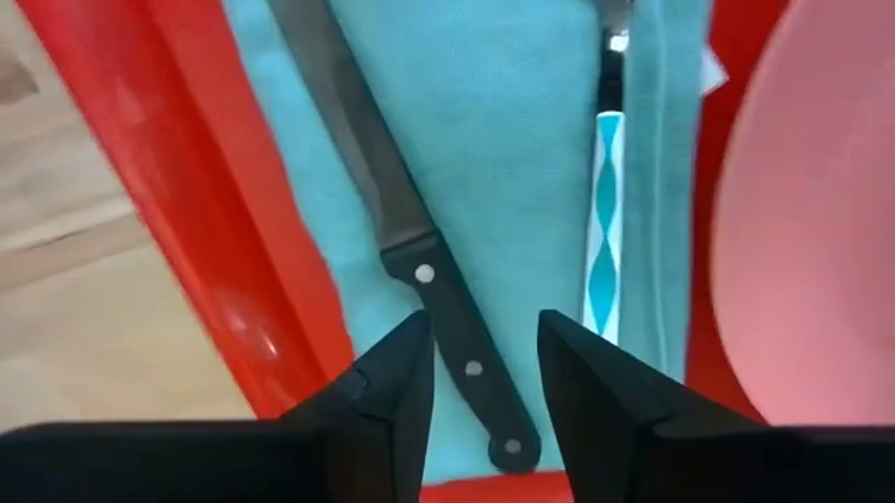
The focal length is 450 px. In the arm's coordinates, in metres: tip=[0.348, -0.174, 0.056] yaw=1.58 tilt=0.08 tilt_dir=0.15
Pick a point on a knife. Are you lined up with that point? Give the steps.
Knife: at (414, 252)
Going straight down, the gripper lands at: (478, 245)
Gap right in the image ~ -0.022 m
Gap up in the image ~ 0.002 m
Image right, in the arm's axes = (cos(yaw), sin(yaw)) = (cos(1.58), sin(1.58)) = (-0.009, 1.000)
Image up, in the arm's axes = (-sin(yaw), cos(yaw)) = (-1.000, -0.009)
Move = gap right * image right + gap up * image up = -0.022 * (-0.009, 1.000) + 0.002 * (-1.000, -0.009) = (-0.002, -0.022) m
Target = tip + move = (0.348, -0.174) + (-0.002, -0.022) = (0.346, -0.196) m
Distance to move = sqrt((-0.002)**2 + (-0.022)**2) = 0.022 m
Lined up (within 0.02 m)? 0.022 >= 0.02, so no
